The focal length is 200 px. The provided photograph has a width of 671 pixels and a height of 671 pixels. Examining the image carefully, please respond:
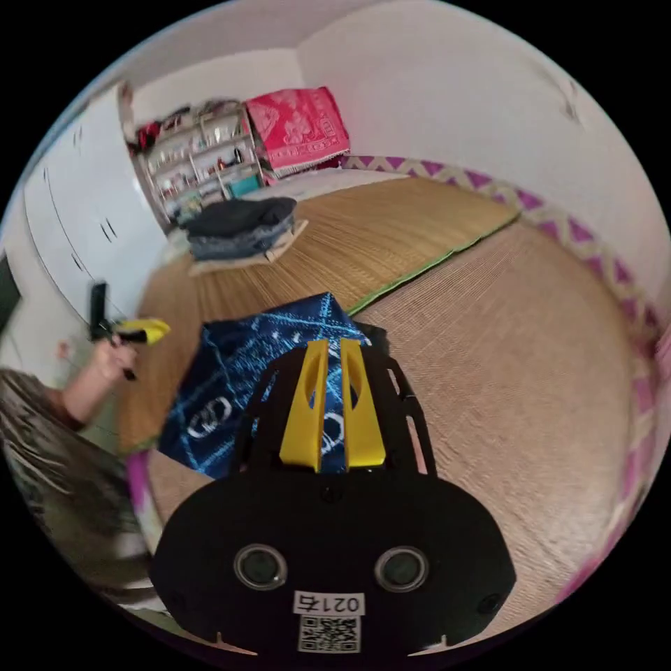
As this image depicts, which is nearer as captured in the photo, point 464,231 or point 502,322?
point 502,322

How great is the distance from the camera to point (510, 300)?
18.20 inches

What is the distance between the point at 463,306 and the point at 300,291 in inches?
18.01

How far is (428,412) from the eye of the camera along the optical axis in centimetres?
33.6

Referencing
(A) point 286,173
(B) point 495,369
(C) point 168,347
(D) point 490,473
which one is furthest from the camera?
(A) point 286,173

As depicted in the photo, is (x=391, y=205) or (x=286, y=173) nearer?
(x=391, y=205)

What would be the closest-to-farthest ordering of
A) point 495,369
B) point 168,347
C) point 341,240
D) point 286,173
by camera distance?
point 495,369 → point 168,347 → point 341,240 → point 286,173

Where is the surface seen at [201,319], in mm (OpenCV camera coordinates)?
(-444, -76, 557)

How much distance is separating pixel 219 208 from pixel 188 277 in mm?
351

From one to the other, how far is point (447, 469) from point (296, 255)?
2.489 feet

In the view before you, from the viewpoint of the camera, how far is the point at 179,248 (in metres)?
1.082

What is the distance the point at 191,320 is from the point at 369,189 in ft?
4.448

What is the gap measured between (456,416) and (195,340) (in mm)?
695

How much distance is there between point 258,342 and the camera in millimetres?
373

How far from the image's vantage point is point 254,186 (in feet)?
5.984

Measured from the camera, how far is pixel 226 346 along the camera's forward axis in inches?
15.16

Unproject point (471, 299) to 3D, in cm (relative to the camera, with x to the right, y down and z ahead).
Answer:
(37.1, -12.1, 47.4)

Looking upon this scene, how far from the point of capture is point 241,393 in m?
0.333

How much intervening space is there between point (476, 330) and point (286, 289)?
1.746ft

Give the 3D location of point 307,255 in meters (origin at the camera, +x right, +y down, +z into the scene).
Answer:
(-0.112, -0.315, 0.672)

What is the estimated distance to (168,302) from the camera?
2.211 feet

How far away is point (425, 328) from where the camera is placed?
0.438 meters

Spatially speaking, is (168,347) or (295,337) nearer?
(295,337)
